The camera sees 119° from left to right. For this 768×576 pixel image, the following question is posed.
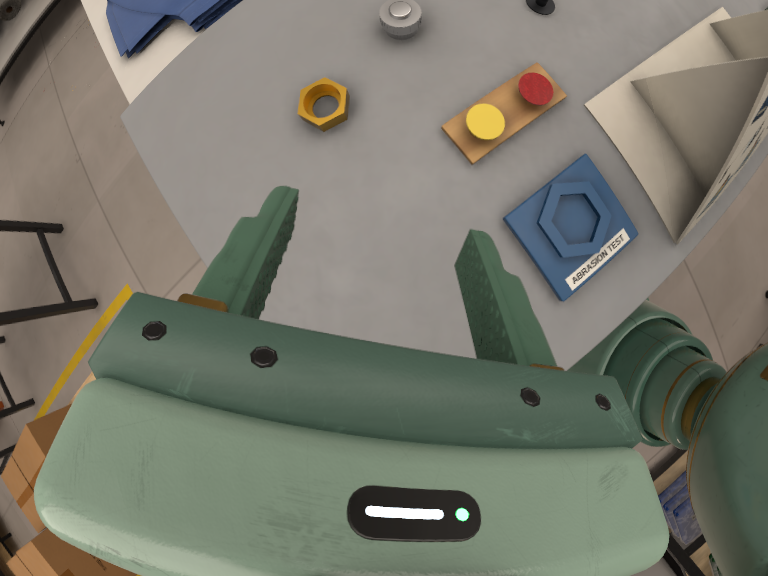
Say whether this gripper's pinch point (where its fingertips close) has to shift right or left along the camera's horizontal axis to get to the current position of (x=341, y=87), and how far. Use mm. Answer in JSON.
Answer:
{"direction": "left", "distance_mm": 42}

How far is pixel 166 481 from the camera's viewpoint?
0.037m

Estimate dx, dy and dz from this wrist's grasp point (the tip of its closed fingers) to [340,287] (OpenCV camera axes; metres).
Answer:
(-0.043, 0.024, 0.218)

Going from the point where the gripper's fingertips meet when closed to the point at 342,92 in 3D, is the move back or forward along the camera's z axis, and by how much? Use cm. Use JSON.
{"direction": "forward", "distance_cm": 18.3}

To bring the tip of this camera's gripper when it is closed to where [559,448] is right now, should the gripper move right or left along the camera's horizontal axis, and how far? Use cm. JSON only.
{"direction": "right", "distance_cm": 3.5}

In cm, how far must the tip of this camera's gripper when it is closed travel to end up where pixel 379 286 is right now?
21.6

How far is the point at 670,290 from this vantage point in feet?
3.723

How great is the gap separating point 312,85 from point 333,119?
1.83 inches

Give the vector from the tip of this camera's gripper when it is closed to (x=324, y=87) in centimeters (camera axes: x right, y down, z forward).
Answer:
(-6.1, -18.4, 19.2)

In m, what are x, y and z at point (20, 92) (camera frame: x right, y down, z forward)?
(-2.367, -1.273, 1.308)

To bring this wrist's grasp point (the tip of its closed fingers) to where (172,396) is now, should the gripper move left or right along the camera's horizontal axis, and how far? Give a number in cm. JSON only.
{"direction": "left", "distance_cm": 3.2}

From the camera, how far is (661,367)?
54.7cm

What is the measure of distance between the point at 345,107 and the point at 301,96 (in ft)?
0.159

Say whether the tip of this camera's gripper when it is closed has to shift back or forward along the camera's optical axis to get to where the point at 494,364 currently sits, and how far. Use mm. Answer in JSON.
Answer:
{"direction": "back", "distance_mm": 79}

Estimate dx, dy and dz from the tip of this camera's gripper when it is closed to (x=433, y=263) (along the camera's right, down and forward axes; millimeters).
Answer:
(50, 1, 209)

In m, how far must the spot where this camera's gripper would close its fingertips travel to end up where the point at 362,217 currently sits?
0.217

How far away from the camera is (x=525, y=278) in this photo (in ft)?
1.160

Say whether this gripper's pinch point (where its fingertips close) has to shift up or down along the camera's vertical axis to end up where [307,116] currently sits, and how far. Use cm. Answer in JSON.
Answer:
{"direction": "up", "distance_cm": 14.8}

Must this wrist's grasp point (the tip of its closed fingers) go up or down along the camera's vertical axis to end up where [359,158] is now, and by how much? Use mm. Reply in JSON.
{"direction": "up", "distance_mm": 106}

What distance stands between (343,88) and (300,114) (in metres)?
0.051
